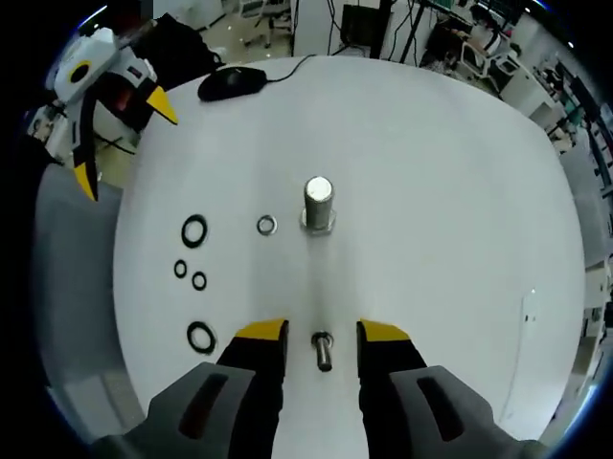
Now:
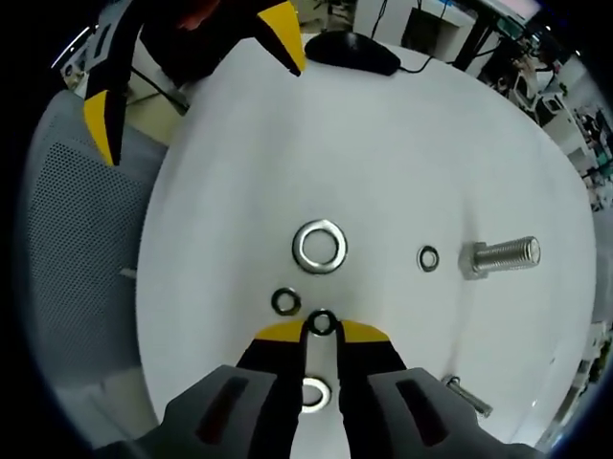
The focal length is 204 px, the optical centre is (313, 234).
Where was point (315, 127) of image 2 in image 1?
[196, 155]
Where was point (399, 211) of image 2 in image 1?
[243, 195]
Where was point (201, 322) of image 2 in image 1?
[145, 292]
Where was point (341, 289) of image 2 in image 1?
[208, 254]
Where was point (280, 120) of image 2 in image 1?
[178, 156]
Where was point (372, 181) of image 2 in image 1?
[226, 180]
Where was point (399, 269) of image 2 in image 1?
[244, 234]
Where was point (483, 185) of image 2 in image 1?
[336, 150]
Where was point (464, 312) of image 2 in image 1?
[317, 264]
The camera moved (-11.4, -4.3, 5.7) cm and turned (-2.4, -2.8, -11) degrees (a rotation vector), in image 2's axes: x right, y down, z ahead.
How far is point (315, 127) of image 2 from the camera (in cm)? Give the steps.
Match in image 1: (196, 155)
Lens distortion: too large to triangulate
Depth: about 15.2 cm
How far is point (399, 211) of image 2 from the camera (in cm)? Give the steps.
Match in image 1: (243, 195)
Lens distortion: too large to triangulate
Depth: about 13.8 cm
